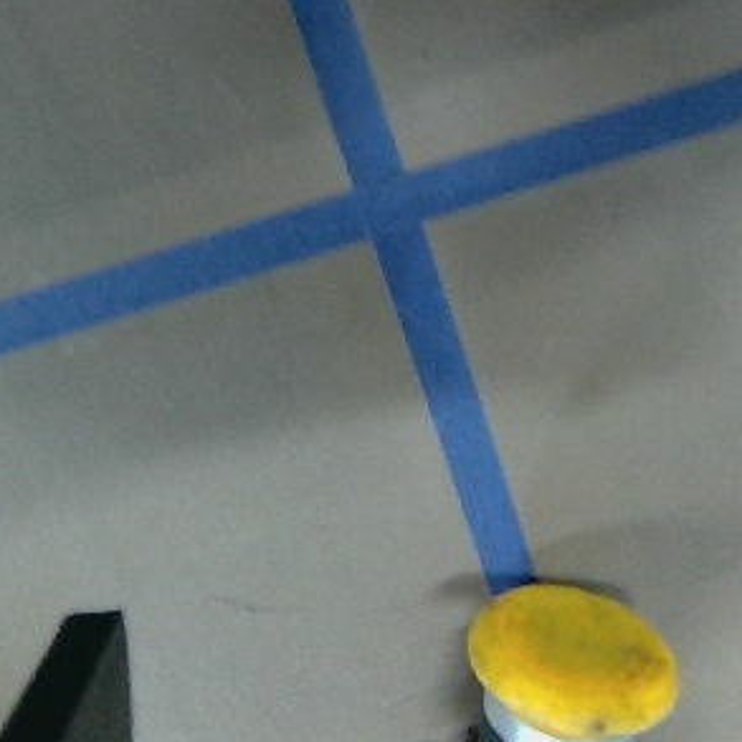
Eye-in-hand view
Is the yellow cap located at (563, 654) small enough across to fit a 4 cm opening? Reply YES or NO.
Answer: YES
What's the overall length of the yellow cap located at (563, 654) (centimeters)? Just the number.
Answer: 3.7
